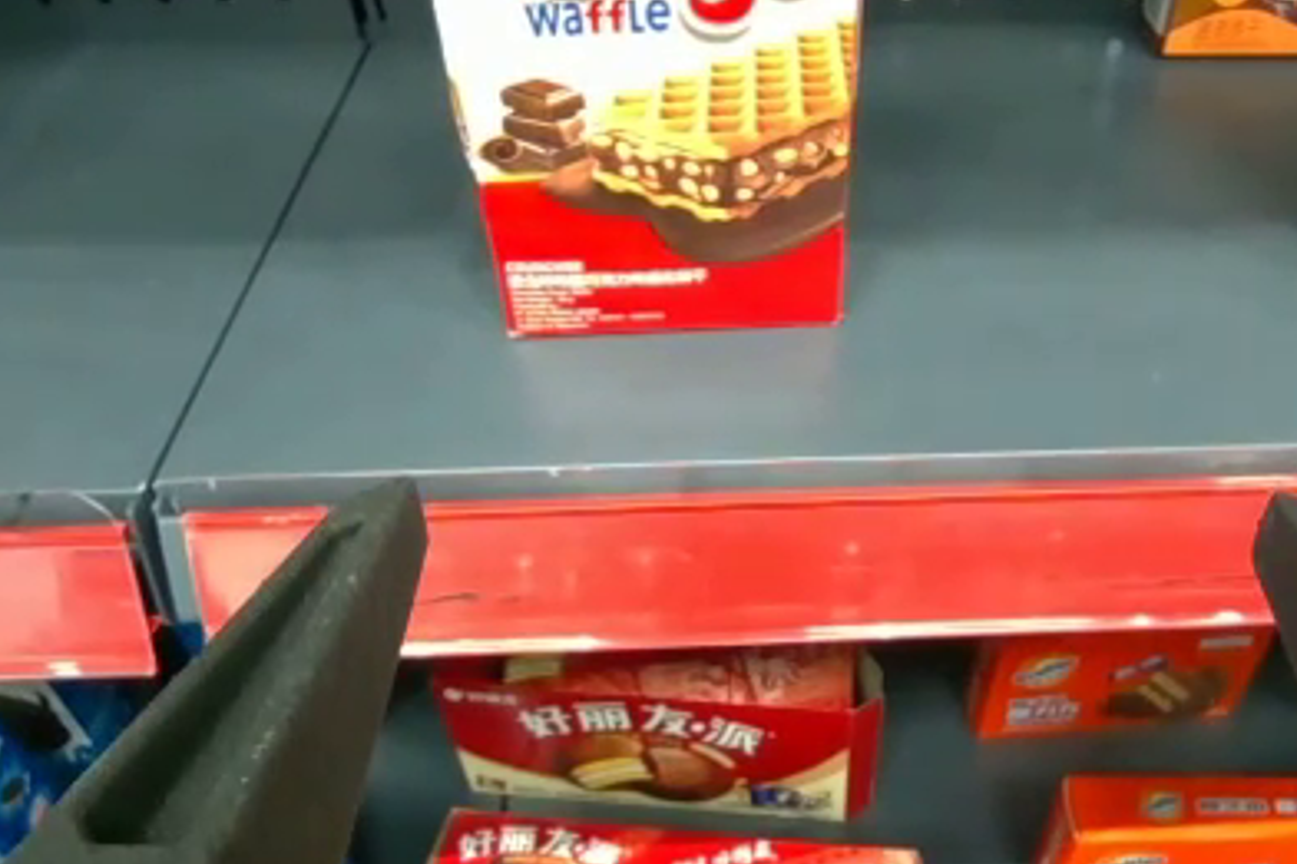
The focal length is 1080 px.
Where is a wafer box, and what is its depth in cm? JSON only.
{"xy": [650, 71], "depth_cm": 24.3}
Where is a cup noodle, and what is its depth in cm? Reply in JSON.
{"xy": [736, 729], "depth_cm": 57.9}
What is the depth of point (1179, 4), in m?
0.42
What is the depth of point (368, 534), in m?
0.11
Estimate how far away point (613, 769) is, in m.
0.60
